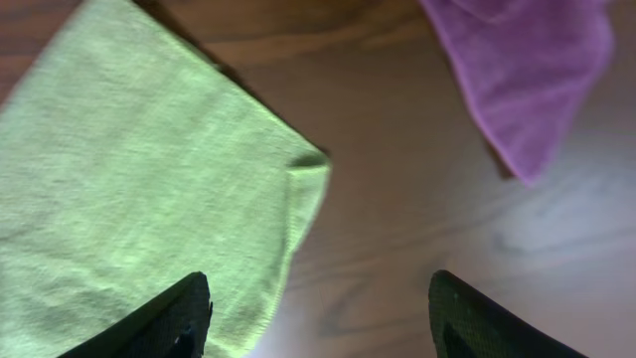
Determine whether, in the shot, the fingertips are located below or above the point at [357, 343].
In the shot, the fingertips are above the point at [357, 343].

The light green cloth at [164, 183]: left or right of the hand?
My answer: left.

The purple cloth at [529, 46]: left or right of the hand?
My answer: right.

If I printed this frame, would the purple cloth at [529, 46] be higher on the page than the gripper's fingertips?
Yes.

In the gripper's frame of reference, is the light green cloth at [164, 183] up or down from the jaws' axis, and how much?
The gripper should go 2.1 cm down.

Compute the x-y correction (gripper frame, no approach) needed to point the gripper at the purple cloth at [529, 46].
Move 16.3 cm right and 6.1 cm up.

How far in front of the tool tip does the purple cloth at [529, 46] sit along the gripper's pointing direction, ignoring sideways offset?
Close to 19.4 cm.

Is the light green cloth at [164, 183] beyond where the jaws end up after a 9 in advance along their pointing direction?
No

